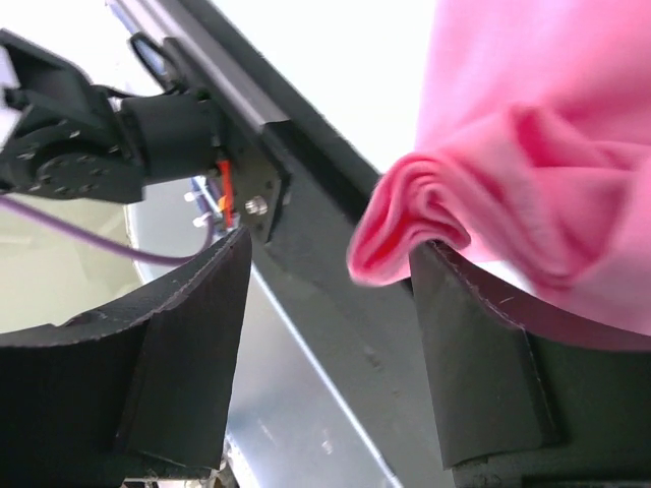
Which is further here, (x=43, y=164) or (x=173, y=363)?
(x=43, y=164)

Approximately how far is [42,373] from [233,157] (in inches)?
10.26

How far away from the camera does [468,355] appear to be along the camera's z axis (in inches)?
3.32

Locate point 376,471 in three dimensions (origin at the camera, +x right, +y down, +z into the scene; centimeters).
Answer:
(3.1, 19.1, 26.9)

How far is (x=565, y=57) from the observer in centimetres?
11.7

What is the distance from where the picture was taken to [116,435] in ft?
0.201

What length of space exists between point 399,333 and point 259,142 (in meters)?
0.162

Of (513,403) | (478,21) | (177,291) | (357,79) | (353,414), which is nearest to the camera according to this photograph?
(513,403)

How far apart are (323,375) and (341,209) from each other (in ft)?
0.497

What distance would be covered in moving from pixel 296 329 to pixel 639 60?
0.278m

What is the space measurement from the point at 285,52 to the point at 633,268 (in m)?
0.233

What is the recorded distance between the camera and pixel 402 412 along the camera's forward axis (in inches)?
9.03

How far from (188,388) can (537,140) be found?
0.126 m

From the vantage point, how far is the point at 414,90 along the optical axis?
18.2 cm

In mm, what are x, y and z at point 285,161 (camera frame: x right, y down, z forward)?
(-34, -41, 259)

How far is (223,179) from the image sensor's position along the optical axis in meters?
0.310

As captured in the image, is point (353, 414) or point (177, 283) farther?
point (353, 414)

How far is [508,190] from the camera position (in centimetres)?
12.2

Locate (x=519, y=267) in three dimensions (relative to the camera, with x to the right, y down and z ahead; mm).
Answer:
(64, 17, 127)

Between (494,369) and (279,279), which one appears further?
(279,279)

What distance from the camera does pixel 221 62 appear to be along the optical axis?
30.9 centimetres

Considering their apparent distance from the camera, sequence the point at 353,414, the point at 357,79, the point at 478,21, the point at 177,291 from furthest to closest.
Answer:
the point at 353,414 → the point at 357,79 → the point at 478,21 → the point at 177,291

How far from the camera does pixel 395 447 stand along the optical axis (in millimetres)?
244
